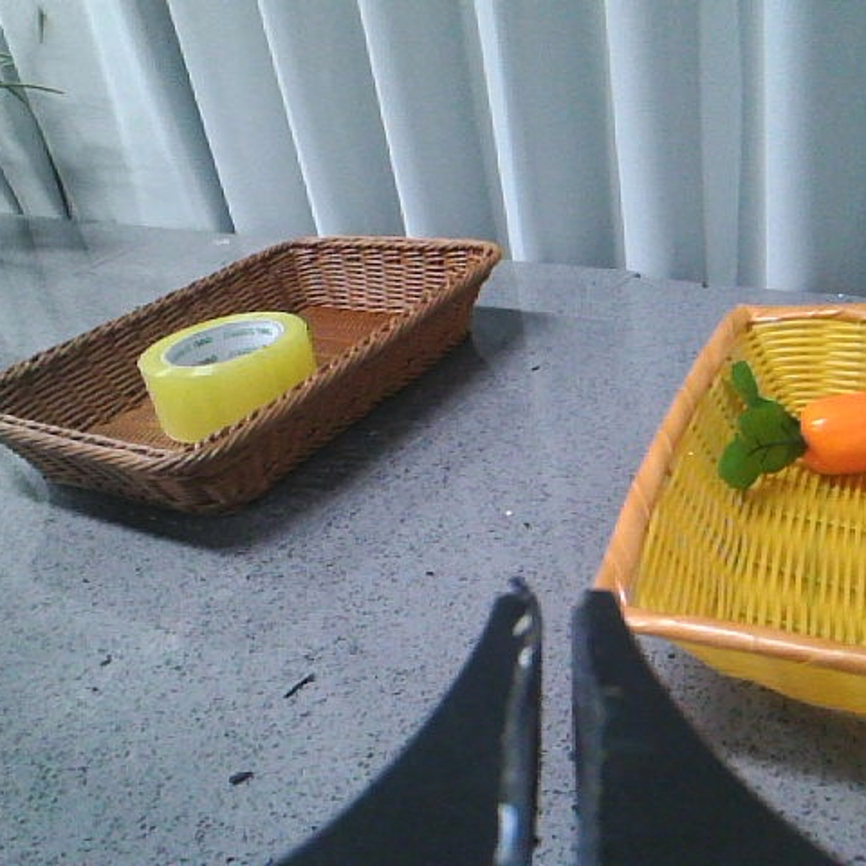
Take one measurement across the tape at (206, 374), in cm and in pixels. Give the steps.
Real size: about 10.8 cm
Opposite edges: (153, 403), (305, 327)
Size in the image = sqrt((305 - 153)^2 + (403 - 327)^2) = 170 px
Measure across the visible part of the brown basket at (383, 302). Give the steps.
Real size: about 33.4 cm
Opposite edges: (45, 473), (493, 265)
Size in the image = sqrt((493 - 45)^2 + (473 - 265)^2) = 494 px
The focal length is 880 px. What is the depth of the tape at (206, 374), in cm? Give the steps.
Distance = focal length * real size / size in the image = 880 * 10.8 / 170 = 55.9 cm
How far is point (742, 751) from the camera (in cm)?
33.4
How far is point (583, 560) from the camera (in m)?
0.447
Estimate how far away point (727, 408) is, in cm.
46.9
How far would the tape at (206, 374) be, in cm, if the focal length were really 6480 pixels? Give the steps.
Distance = focal length * real size / size in the image = 6480 * 10.8 / 170 = 411.7 cm
